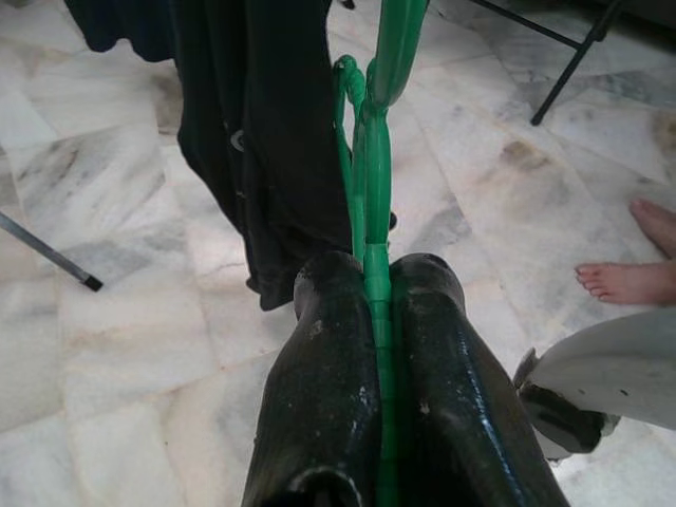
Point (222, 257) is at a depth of 877 mm.
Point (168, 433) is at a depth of 731 mm.
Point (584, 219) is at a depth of 961 mm.
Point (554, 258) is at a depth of 912 mm.
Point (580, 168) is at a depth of 1024 mm.
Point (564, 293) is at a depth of 876 mm.
